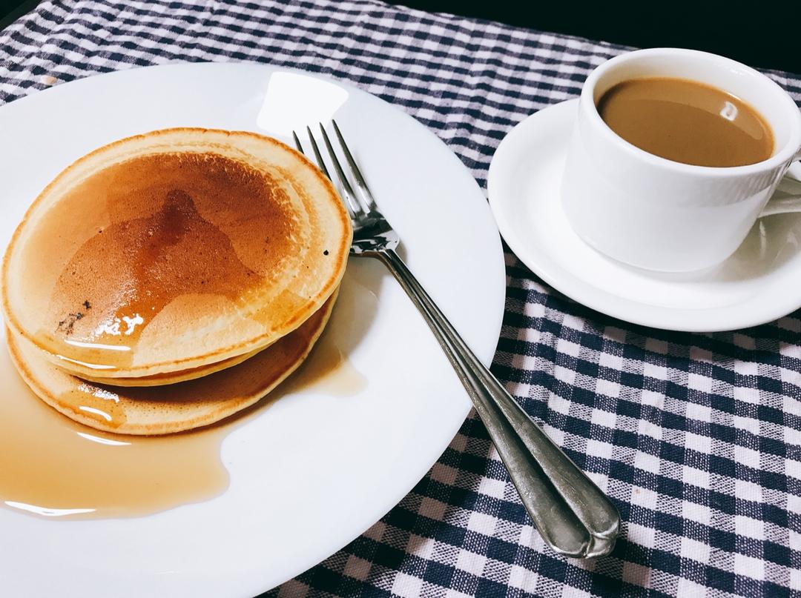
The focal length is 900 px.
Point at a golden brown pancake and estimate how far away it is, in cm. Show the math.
Pixel: (170, 397)
Endpoints: (43, 399), (308, 354)
Apparent span = √((308 - 43)² + (399 - 354)²) = 269 px
Actual span ≈ 9.3 cm
Depth = focal length × actual span / apparent span = 900 × 9.3 / 269 = 31.1 cm
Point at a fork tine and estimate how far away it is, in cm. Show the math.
Pixel: (342, 175)
Endpoints: (320, 123), (360, 215)
Apparent span = √((360 - 320)² + (215 - 123)²) = 100 px
Actual span ≈ 4.0 cm
Depth = focal length × actual span / apparent span = 900 × 4.0 / 100 = 36.0 cm
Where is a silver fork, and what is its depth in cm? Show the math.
Pixel: (498, 410)
Endpoints: (308, 128), (600, 554)
Apparent span = √((600 - 308)² + (554 - 128)²) = 516 px
Actual span ≈ 15.9 cm
Depth = focal length × actual span / apparent span = 900 × 15.9 / 516 = 27.7 cm
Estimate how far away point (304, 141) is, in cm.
38.5
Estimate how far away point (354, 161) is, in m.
0.370
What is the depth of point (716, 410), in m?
0.321
